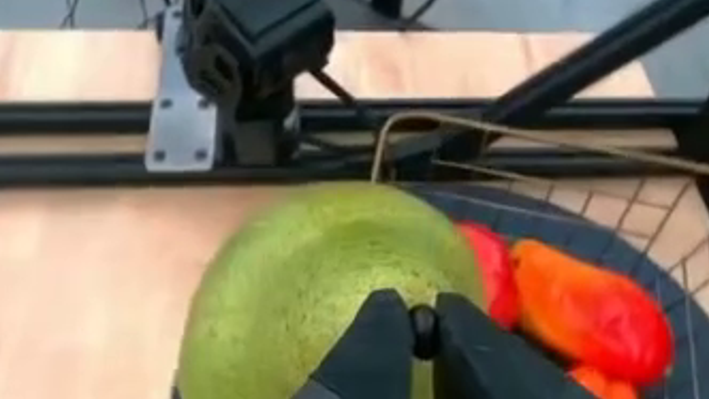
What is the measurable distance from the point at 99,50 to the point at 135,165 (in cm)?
15.1

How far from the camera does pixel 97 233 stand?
498 millimetres

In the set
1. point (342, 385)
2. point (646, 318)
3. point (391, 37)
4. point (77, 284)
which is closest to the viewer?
point (342, 385)

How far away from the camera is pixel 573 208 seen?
53.6cm

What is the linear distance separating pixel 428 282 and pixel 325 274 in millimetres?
20

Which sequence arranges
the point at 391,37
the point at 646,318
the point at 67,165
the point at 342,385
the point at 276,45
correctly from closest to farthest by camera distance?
the point at 342,385 < the point at 646,318 < the point at 276,45 < the point at 67,165 < the point at 391,37

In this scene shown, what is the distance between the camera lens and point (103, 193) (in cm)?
52.1

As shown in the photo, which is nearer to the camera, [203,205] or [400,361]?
[400,361]

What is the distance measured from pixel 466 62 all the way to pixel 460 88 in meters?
0.034

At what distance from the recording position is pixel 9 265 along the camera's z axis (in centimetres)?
47.8

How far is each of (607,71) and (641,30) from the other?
34mm

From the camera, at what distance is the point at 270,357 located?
13.3 centimetres

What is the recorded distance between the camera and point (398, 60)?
0.625 m

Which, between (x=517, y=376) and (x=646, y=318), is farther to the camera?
(x=646, y=318)

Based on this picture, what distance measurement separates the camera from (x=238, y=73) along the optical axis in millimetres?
442

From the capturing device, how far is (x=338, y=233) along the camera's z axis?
14.5 centimetres

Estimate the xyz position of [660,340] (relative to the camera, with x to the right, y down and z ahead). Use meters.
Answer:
(0.179, 0.082, 0.399)

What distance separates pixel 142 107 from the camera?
0.549 m

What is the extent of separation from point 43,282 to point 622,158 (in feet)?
1.454

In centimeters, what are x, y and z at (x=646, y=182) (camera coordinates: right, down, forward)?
(23.7, -1.4, 55.9)

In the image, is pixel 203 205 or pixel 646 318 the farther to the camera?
pixel 203 205

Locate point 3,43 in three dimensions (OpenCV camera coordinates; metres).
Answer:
(-0.306, -0.135, 0.604)
